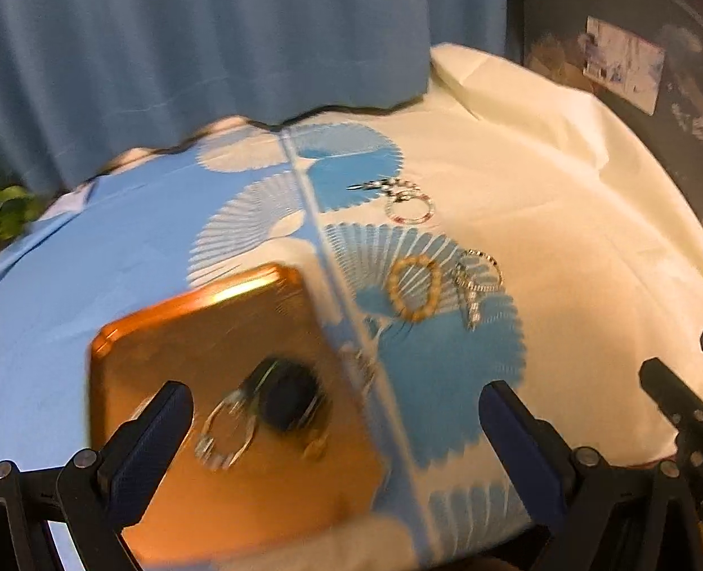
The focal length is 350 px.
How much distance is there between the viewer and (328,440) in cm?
24.8

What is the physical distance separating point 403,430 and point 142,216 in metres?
0.47

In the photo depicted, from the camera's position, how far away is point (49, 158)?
453 millimetres

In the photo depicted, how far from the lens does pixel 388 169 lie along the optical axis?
470mm

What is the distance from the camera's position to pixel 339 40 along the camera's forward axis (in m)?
0.47

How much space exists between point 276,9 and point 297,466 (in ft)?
1.95

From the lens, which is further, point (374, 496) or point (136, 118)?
point (136, 118)

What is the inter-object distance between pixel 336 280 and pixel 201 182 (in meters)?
0.31

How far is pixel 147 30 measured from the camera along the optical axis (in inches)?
14.74

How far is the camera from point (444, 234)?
0.38 meters

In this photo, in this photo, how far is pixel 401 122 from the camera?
56.5cm

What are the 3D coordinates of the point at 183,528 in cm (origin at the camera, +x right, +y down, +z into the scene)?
(-13.0, 19.4, 20.2)

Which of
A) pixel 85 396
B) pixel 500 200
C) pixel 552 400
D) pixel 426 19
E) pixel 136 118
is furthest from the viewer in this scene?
pixel 136 118

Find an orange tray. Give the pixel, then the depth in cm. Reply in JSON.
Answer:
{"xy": [203, 313], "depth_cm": 33.7}

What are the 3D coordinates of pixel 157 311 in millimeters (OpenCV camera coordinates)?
(-208, 29, 332)

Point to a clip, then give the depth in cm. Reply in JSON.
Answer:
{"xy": [383, 183], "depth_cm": 44.4}

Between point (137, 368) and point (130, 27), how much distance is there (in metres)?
0.53

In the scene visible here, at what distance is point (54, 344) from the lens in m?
0.32

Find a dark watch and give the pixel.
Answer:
(287,398)

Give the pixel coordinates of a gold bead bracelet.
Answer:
(414, 287)

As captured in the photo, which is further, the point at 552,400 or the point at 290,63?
the point at 290,63
